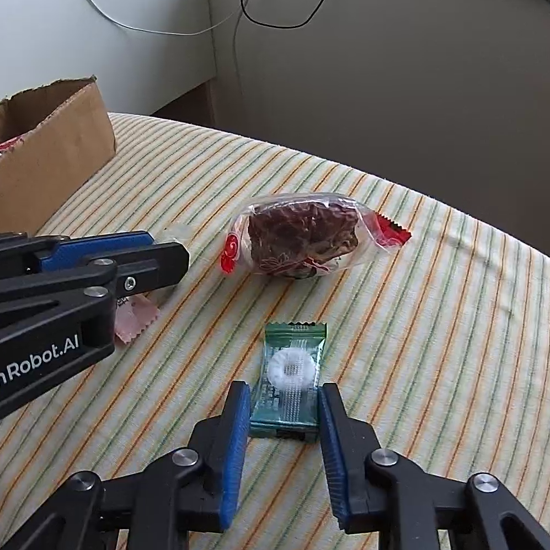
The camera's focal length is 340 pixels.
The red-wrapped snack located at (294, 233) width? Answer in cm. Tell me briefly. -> 3.4 cm, roughly.
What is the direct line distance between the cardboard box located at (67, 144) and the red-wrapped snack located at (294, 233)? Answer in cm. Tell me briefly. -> approx 16.3 cm
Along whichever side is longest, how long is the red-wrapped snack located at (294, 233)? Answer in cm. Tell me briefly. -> 6.9 cm end to end.
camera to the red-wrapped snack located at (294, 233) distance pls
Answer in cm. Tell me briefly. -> I'd say 13.0 cm.
